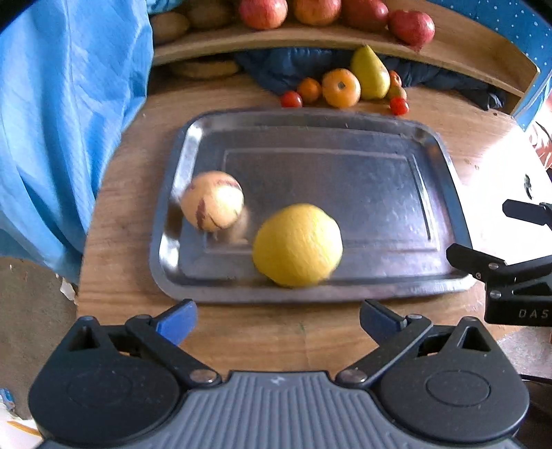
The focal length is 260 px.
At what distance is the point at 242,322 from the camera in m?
0.200

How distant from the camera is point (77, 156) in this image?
18.6 cm

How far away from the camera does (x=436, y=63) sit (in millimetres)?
247

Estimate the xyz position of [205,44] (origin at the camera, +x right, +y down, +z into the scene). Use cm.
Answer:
(-8.8, -23.9, 24.1)

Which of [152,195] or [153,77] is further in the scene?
[153,77]

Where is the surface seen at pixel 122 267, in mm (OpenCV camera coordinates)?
(-149, 30, 215)

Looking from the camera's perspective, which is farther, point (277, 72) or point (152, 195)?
point (277, 72)

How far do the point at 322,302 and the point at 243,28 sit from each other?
342mm

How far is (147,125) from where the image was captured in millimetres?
276

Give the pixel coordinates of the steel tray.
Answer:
[431, 159]

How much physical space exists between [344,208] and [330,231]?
0.065 m

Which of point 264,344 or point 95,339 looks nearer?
point 95,339

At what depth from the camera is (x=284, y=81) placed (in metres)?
0.278

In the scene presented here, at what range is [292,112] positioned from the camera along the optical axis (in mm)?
256

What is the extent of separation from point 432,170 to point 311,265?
7.86 inches

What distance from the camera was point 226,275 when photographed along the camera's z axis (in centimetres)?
21.2

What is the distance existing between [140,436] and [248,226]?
20.0cm

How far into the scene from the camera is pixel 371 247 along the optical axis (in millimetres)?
220
